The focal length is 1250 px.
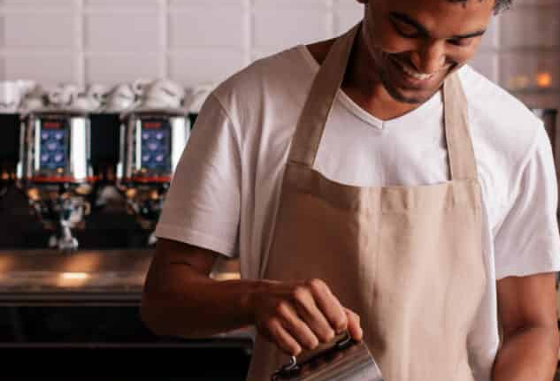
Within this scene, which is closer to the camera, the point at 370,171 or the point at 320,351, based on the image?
the point at 320,351

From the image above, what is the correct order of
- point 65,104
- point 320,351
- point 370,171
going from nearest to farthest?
point 320,351 → point 370,171 → point 65,104

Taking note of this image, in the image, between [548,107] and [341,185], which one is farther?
[548,107]

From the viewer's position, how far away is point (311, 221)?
72.0 inches

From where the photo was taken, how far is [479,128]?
1.88 m

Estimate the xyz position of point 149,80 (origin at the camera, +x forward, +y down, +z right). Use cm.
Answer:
(322, -28, -34)

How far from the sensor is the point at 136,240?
3.15 m

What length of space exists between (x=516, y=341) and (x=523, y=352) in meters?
0.03

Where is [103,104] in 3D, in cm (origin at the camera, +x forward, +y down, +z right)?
(287, -20, -41)

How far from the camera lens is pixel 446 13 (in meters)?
1.58

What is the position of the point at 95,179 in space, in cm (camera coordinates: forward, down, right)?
(282, -3, -42)

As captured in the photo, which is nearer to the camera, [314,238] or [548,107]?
[314,238]

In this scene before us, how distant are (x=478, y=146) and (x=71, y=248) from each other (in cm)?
127

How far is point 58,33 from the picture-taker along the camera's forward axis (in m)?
3.25

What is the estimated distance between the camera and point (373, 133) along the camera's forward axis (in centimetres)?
185

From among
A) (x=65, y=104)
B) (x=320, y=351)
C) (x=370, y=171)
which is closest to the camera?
(x=320, y=351)

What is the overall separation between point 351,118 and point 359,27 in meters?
0.14

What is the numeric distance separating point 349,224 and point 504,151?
27 cm

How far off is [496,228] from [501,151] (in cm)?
12

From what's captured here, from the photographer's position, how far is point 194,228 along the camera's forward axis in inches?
70.2

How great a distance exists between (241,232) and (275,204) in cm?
7

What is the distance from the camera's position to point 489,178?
1.88m

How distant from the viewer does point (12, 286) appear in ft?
8.78
